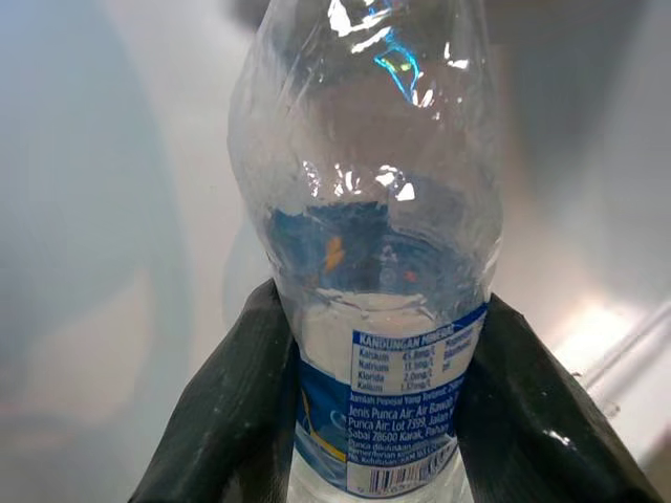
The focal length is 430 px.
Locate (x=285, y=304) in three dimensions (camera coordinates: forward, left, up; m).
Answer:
(0.070, 0.009, -0.009)

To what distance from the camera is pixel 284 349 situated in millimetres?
69

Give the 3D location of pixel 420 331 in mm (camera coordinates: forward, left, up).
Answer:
(62, -12, -12)

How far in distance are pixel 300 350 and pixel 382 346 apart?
16 mm

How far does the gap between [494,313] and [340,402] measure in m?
0.03

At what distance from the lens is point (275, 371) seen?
7.0 cm

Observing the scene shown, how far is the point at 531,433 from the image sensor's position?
0.06 metres

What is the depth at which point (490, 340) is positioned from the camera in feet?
0.23

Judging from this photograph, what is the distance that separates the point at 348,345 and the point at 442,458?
0.03 meters

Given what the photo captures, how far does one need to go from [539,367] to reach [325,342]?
0.106 ft

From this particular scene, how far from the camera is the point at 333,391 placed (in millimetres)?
69

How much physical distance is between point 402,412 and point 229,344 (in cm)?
2.9

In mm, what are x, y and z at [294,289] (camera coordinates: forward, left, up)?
(68, 7, -6)

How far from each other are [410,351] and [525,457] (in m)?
0.02

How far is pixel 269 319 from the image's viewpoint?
0.07 meters

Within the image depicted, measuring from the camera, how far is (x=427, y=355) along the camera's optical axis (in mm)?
63

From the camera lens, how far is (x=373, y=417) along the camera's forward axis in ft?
0.23

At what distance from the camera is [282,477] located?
0.07 m
